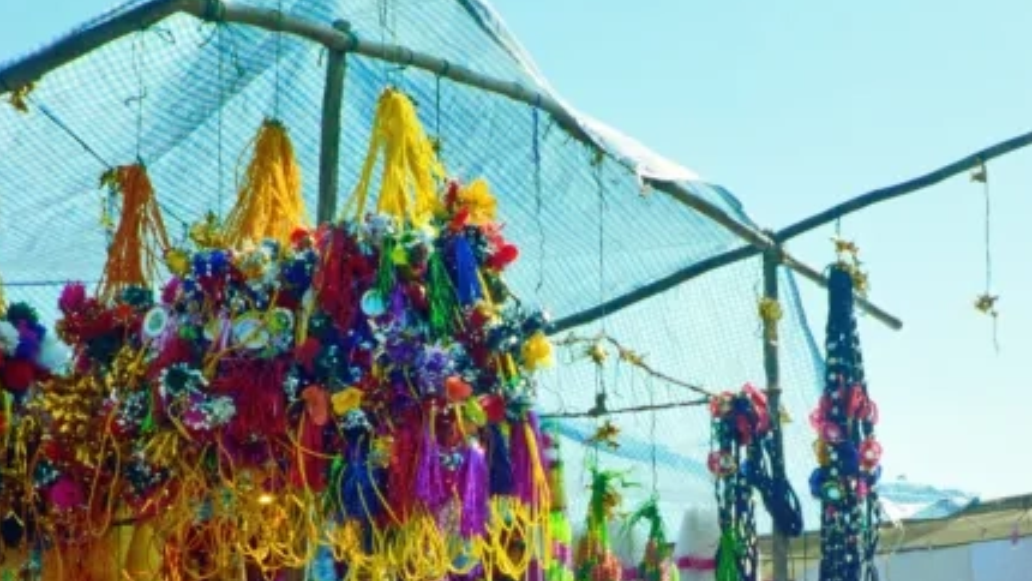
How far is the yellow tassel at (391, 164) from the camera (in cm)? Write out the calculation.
Edge pixels: (391, 86), (357, 217)
Real size ≈ 29.6 cm
Apparent size = √((391 - 357)² + (217 - 86)²) = 135 px
Focal length ≈ 1640 px
Distance = focal length · real size / apparent size = 1640 · 29.6 / 135 = 359.6 cm
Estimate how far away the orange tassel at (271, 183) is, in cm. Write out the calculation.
Edge pixels: (268, 119), (267, 240)
Real size ≈ 27.5 cm
Apparent size = √((268 - 267)² + (240 - 119)²) = 121 px
Distance = focal length · real size / apparent size = 1640 · 27.5 / 121 = 372.7 cm
